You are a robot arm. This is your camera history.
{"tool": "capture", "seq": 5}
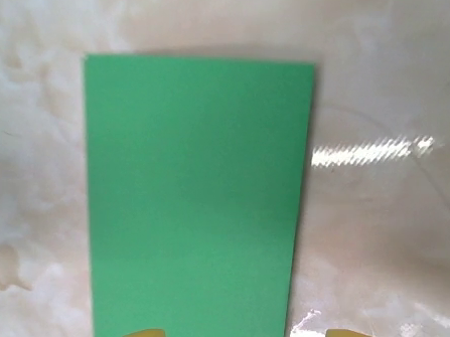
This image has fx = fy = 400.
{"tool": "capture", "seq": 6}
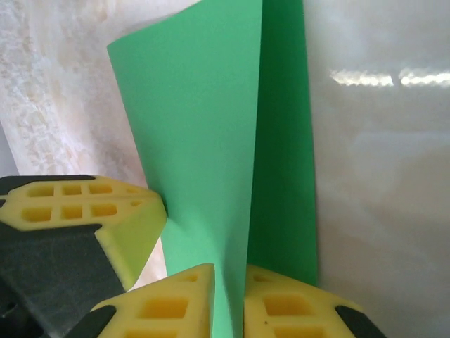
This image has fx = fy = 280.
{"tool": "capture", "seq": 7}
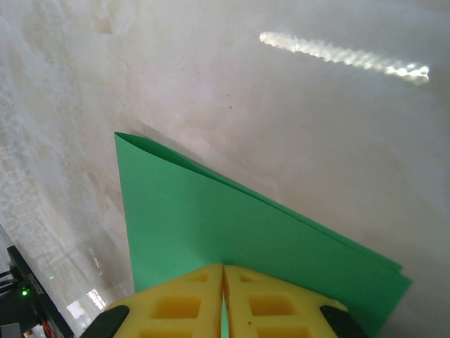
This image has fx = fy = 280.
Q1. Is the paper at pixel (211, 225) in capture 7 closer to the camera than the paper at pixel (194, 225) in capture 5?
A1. yes

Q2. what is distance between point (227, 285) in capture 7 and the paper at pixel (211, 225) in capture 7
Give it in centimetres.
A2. 1.8

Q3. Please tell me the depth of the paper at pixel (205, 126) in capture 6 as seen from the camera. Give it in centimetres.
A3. 8.8

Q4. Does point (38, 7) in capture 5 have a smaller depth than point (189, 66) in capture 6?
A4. no

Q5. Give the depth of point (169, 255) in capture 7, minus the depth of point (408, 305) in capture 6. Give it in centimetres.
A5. 4.1

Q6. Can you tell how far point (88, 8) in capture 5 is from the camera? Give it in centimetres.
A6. 15.5

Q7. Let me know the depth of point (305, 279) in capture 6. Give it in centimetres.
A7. 8.5

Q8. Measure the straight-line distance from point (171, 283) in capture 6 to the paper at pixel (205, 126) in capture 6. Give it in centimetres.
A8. 4.7

